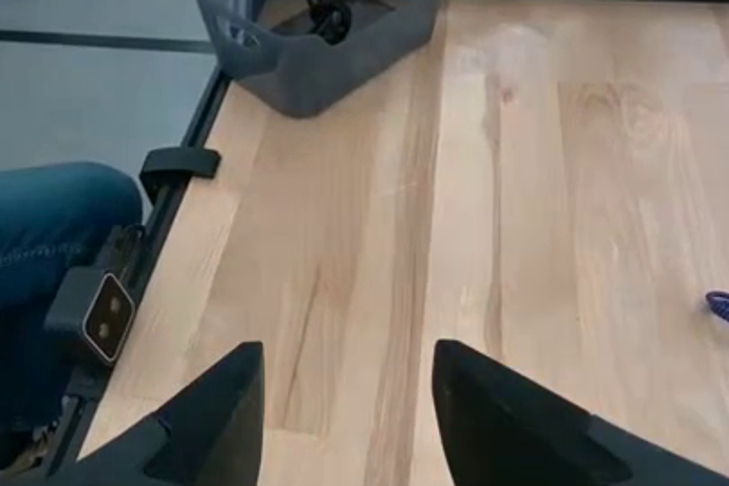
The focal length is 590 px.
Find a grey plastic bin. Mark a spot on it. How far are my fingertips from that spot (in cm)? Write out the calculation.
Where the fingertips would meet: at (346, 365), depth ≈ 10.9 cm
Grey plastic bin: at (297, 71), depth ≈ 44.4 cm
Ahead = object depth - fingertip depth = 44.4 - 10.9 = 33.5 cm
Right of the fingertips ≈ -0.4 cm
Down from the fingertips ≈ -16.7 cm
Straight-line distance = √(ahead² + right² + down²) = √(33.5² + (-0.4)² + (-16.7)²) = 37.4 cm
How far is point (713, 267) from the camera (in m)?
0.365
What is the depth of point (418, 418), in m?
0.325
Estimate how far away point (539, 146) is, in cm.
43.9
